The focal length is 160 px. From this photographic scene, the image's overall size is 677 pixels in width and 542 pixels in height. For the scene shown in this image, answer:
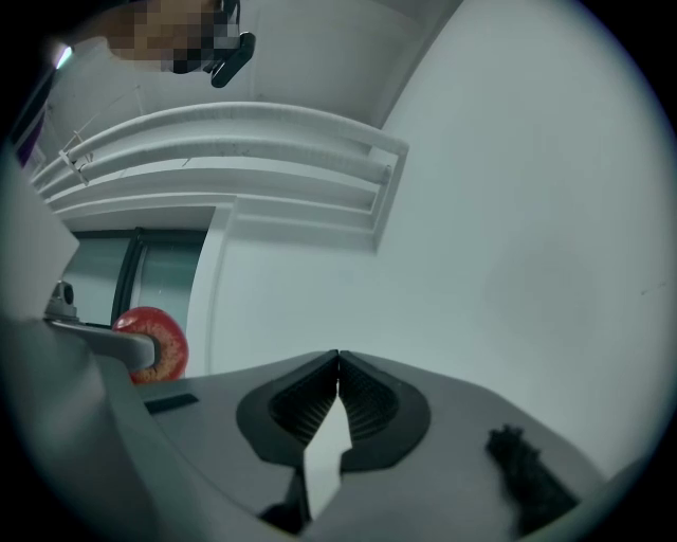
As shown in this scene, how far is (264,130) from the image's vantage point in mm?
1034

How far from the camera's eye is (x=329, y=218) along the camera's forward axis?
107.0cm

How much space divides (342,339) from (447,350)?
1.713 feet

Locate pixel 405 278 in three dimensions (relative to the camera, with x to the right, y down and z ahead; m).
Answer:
(0.325, 0.042, 0.754)

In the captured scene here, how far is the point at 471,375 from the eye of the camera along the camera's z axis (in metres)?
0.36

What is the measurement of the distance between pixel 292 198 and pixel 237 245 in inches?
18.99

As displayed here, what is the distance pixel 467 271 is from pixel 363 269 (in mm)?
632

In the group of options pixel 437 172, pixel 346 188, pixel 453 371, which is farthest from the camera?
pixel 346 188

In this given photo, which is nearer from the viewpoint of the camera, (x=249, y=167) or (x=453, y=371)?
(x=453, y=371)

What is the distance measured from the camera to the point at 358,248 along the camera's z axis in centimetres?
106.0

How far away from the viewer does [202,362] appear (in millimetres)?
541

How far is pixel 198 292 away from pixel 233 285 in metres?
0.18

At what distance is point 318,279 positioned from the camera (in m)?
0.90

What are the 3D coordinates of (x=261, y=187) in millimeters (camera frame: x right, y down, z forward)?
(-534, -566, 959)

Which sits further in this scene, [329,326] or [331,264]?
[331,264]

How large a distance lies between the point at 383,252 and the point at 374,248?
12.2 cm

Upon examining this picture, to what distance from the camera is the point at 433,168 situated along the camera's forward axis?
0.58m

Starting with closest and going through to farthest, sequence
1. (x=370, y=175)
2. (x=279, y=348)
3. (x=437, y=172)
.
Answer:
(x=437, y=172), (x=279, y=348), (x=370, y=175)

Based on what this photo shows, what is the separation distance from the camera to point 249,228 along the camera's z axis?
862 mm

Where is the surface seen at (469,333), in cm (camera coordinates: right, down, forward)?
(40.9, 20.1, 40.5)

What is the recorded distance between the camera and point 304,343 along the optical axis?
75.9 cm

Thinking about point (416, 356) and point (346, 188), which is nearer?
point (416, 356)

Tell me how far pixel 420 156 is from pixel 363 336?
1.02 m
